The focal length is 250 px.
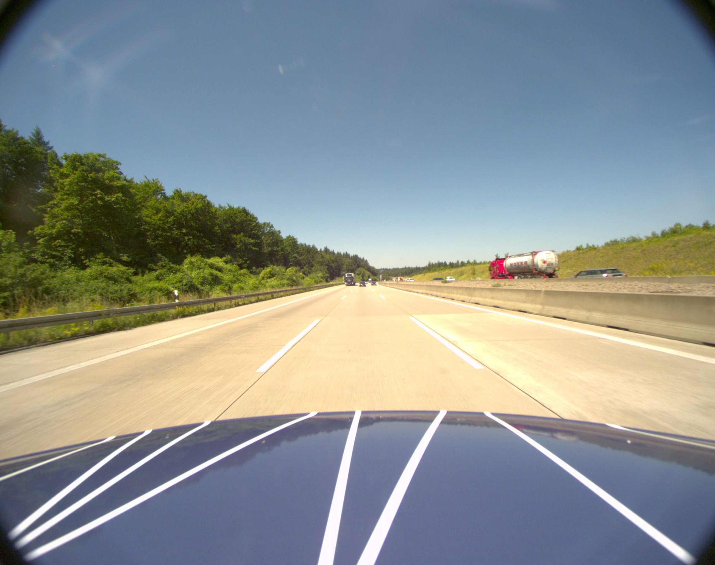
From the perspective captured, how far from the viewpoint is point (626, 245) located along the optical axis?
34.9 m

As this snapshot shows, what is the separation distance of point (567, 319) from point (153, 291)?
2068cm

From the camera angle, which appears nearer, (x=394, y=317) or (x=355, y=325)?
(x=355, y=325)

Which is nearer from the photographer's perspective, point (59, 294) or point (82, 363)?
point (82, 363)

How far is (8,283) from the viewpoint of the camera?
32.8 ft

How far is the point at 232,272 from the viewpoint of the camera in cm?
3187

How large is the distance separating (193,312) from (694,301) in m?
17.4

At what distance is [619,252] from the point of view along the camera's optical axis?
34596mm

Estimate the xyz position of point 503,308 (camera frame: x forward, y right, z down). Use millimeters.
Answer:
(12300, 7106, 1147)

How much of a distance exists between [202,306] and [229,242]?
45488 mm

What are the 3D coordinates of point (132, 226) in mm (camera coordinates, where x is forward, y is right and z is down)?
(30137, -27142, -7067)

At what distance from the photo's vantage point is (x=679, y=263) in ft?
83.9

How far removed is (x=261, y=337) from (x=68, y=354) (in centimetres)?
466

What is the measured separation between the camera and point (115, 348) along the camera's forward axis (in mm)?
6948

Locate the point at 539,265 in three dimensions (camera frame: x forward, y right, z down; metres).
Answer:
(29.58, 21.27, -2.36)

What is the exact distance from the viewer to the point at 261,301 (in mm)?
21506

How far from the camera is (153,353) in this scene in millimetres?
6377

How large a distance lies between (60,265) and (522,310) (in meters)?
37.1

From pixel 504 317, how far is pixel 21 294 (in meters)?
19.3

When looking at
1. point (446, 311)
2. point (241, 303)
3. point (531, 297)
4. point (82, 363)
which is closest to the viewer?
point (82, 363)

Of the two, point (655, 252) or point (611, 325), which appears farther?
point (655, 252)

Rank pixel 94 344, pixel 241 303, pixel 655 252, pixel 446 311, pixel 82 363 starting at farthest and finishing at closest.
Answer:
1. pixel 655 252
2. pixel 241 303
3. pixel 446 311
4. pixel 94 344
5. pixel 82 363

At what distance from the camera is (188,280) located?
18.6 m
